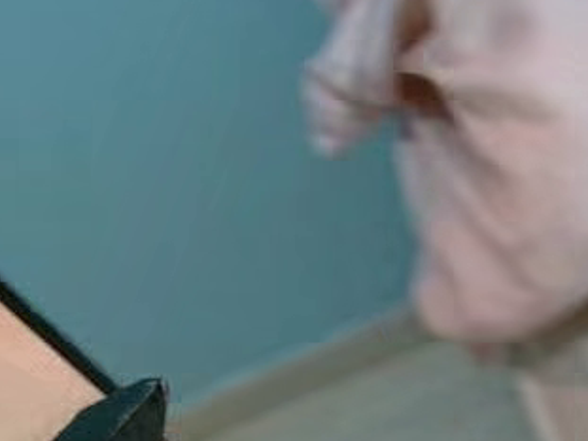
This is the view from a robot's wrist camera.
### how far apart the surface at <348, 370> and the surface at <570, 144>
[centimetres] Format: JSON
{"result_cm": 72.4}

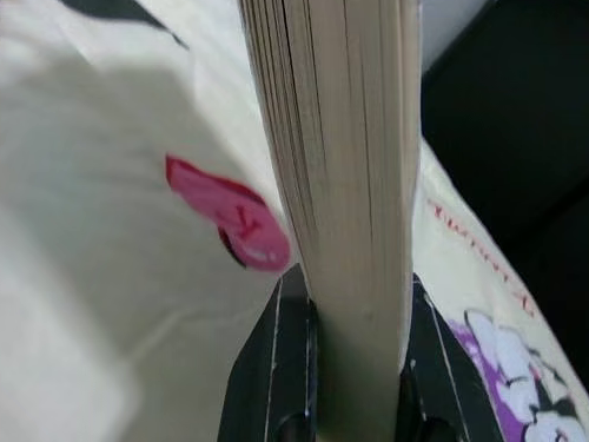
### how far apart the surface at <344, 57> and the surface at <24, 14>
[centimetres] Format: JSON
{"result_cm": 29.0}

